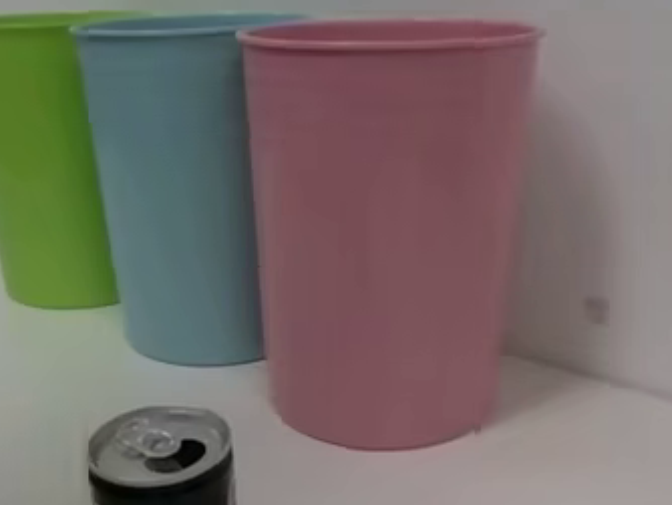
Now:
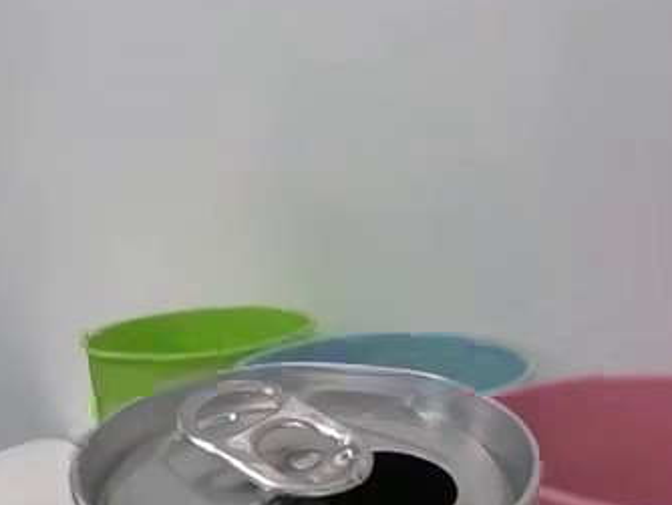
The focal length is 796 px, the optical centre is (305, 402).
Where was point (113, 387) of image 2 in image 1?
out of view
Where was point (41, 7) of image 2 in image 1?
out of view
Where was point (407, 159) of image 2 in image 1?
out of view
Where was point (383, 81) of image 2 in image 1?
out of view
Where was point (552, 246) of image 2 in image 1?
out of view
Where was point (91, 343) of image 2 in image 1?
out of view
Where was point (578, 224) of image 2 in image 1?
out of view
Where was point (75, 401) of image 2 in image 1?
out of view
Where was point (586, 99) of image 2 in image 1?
out of view
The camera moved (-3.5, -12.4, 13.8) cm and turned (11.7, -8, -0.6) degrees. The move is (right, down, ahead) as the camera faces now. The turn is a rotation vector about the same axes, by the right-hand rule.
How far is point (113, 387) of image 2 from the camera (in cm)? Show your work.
Same point in image 1: out of view, so can't triangulate
Estimated depth ≈ 51.5 cm
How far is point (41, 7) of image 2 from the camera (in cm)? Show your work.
Same point in image 1: out of view, so can't triangulate
Estimated depth ≈ 82.8 cm
